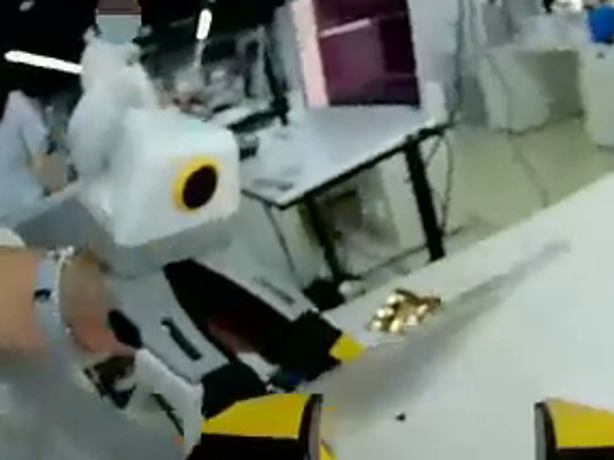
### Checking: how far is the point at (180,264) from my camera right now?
about 22.4 centimetres

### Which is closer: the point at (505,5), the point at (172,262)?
the point at (172,262)

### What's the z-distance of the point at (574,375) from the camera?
about 28.0 centimetres

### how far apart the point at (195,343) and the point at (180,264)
about 5.1 centimetres

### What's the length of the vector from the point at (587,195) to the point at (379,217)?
about 157.0 centimetres

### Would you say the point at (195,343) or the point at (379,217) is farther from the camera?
the point at (379,217)

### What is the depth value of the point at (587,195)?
about 53.0 centimetres

